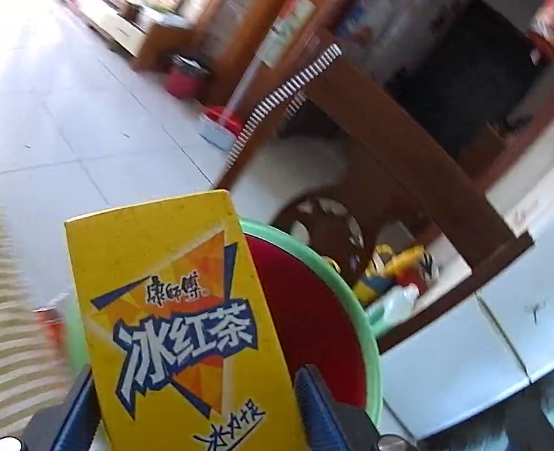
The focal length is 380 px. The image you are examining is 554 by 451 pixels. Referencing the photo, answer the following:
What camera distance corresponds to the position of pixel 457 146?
343.6cm

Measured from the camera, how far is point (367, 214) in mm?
533

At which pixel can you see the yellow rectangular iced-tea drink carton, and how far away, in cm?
(198, 382), 9.8 cm

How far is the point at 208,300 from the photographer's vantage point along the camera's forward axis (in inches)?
4.29

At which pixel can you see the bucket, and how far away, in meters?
[318, 315], 0.334 meters

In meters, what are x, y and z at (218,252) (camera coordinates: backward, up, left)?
(-0.116, -0.008, 0.018)

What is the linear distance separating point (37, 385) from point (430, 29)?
3.75 metres

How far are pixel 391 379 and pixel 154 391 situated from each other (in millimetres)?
1569

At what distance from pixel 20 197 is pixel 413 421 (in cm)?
183.1

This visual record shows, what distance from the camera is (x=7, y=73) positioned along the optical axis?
1.58 m

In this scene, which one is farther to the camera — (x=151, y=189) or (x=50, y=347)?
(x=151, y=189)

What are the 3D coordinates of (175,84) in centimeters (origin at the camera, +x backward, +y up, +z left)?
(-221.1, 90.3, 59.5)

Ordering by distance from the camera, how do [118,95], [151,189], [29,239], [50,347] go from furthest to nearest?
[118,95] → [151,189] → [29,239] → [50,347]

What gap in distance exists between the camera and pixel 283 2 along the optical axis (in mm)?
1993

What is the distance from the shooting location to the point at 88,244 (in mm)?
104

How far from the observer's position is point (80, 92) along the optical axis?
1.79 m

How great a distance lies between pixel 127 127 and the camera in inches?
70.28

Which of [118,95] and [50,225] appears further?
[118,95]

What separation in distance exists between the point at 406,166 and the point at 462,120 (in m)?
3.48
